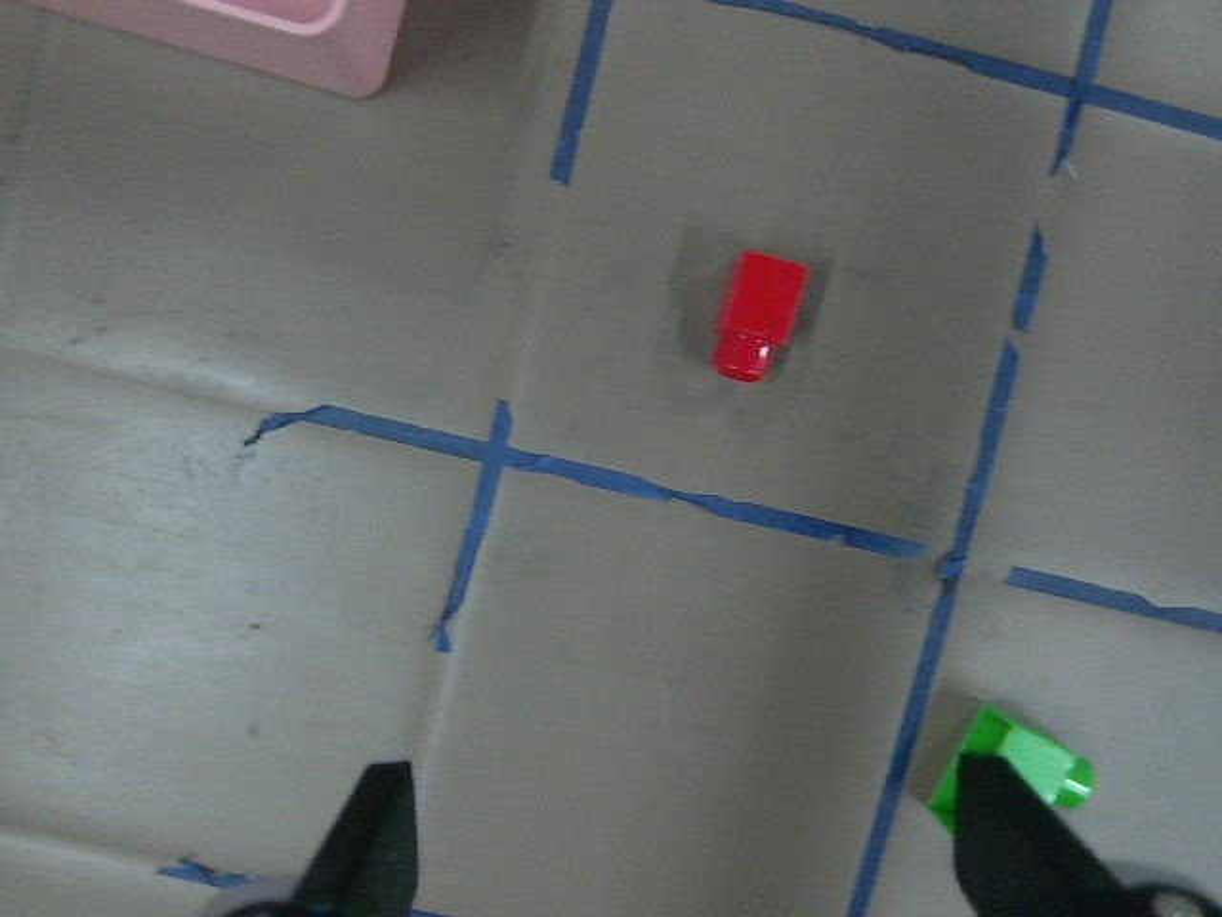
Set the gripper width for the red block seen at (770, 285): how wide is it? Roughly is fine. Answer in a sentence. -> For the red block seen at (770, 285), the width is 3 cm.
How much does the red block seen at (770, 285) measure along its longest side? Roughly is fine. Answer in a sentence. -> Based on the photo, the length of the red block seen at (770, 285) is estimated at 6 cm.
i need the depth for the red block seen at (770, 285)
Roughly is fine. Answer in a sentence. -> The range from the camera to the red block seen at (770, 285) is 40 cm.
